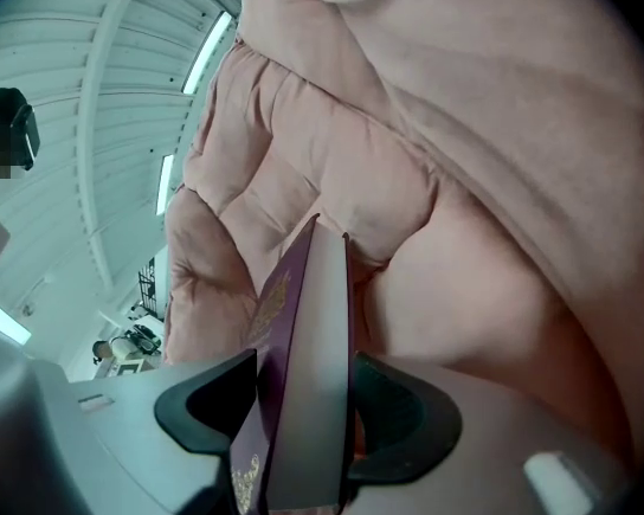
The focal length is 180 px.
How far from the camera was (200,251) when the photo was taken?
0.346 metres

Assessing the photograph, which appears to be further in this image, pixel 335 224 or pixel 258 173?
pixel 258 173

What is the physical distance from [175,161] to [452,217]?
442.5cm

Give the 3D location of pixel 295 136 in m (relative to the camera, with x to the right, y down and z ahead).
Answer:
(-0.036, -0.179, 0.235)

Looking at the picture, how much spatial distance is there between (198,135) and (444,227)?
0.471 m

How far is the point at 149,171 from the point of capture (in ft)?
7.142

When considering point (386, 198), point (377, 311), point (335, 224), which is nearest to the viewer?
point (386, 198)

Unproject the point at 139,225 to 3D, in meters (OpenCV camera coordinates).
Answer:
(-3.716, -0.711, 2.578)

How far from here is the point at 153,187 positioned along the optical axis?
8.204 ft

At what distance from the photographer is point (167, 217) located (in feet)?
1.268

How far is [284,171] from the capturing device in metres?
0.271

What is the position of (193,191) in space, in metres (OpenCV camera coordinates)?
(-0.343, -0.185, 0.399)

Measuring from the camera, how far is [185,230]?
357 mm

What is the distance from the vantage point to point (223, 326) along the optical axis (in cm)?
27.8

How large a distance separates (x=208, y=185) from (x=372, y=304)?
0.406 m

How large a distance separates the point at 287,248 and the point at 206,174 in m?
0.256

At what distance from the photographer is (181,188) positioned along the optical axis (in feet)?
1.395

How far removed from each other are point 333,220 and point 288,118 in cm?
17.5

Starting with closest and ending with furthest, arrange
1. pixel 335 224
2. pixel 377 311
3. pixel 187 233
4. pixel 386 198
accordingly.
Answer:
1. pixel 386 198
2. pixel 377 311
3. pixel 335 224
4. pixel 187 233

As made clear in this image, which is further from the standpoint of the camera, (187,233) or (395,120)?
(187,233)

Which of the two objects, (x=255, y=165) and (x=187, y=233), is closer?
(x=255, y=165)

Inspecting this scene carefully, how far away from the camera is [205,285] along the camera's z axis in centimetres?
32.3

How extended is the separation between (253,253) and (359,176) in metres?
0.241
